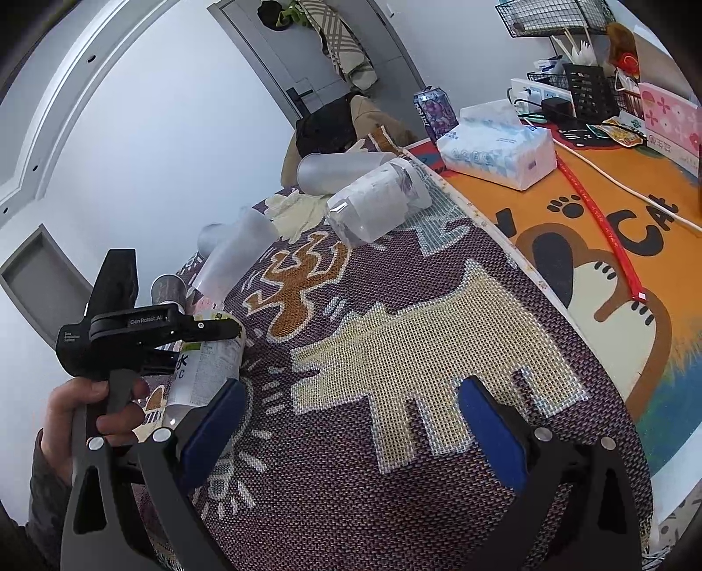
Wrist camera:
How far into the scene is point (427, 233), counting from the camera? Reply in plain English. Close to 257 millimetres.
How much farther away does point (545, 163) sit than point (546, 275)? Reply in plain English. Roughly 58 millimetres farther from the camera.
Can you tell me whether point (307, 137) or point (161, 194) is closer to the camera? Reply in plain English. Point (307, 137) is nearer.
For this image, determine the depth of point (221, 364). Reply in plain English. Estimated at 207 millimetres.
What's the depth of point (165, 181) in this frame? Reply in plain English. Estimated at 1518 millimetres.
